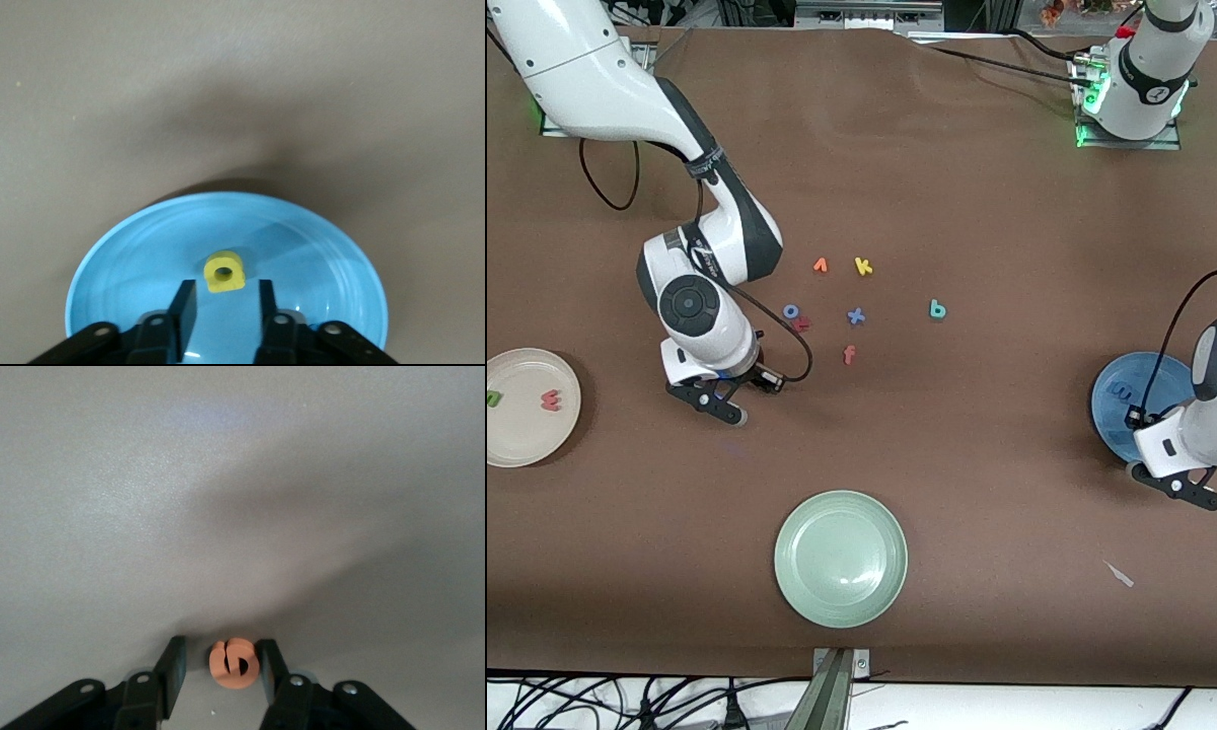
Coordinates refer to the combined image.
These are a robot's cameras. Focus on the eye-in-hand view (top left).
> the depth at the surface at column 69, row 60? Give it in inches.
6.1 in.
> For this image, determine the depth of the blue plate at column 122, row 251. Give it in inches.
6.8 in.
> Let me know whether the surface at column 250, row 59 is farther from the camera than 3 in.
Yes.
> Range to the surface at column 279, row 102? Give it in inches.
6.4 in.
